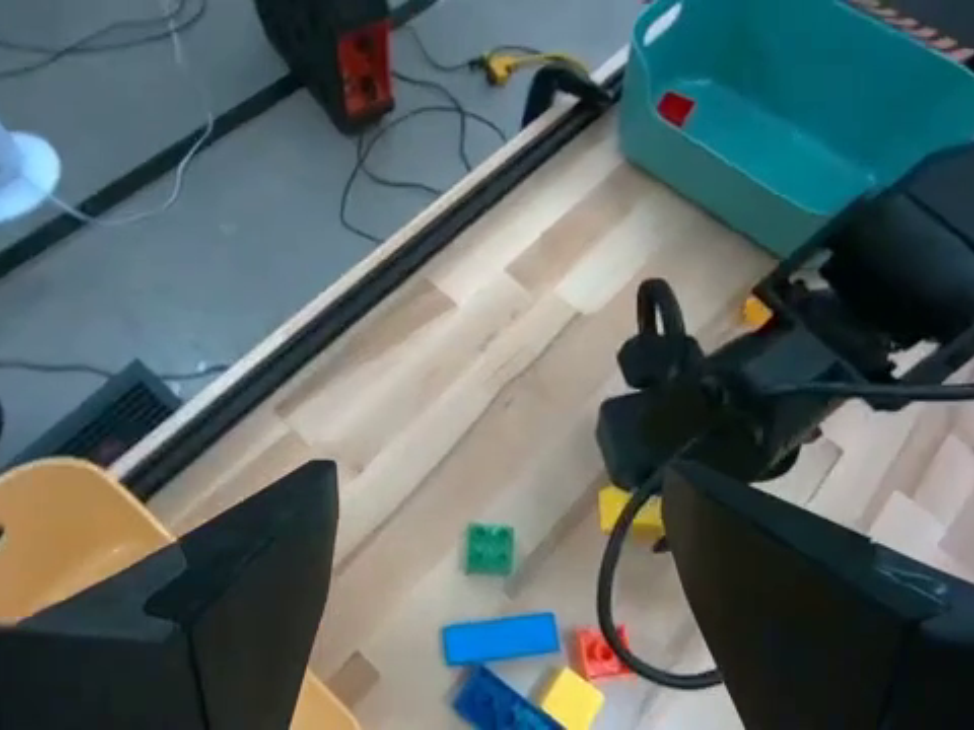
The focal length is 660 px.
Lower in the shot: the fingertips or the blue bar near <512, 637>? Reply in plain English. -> In the shot, the blue bar near <512, 637> appears lower than the fingertips.
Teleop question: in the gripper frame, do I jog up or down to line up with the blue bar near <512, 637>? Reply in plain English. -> Go down.
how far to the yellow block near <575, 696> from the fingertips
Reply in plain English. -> The yellow block near <575, 696> is 0.356 m away.
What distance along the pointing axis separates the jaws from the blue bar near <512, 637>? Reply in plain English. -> The blue bar near <512, 637> is 0.252 m ahead.
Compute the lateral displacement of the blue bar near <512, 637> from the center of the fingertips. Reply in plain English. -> Approximately 0.034 m right.
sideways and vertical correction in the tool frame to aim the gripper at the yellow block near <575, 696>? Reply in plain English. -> It's 0.070 m right and 0.273 m down.
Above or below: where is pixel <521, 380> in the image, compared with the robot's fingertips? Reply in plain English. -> Pixel <521, 380> appears above the robot's fingertips in the image.
